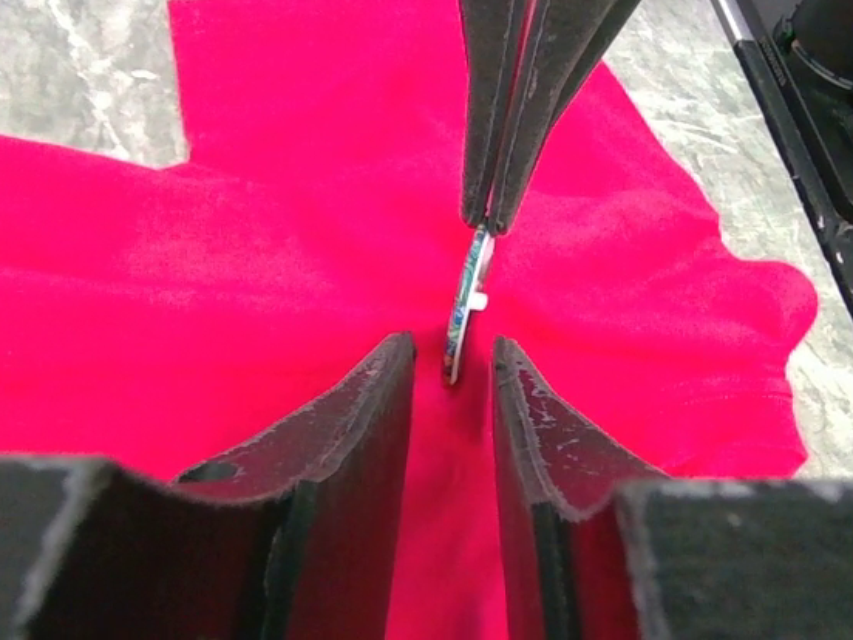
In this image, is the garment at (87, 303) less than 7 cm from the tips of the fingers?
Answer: No
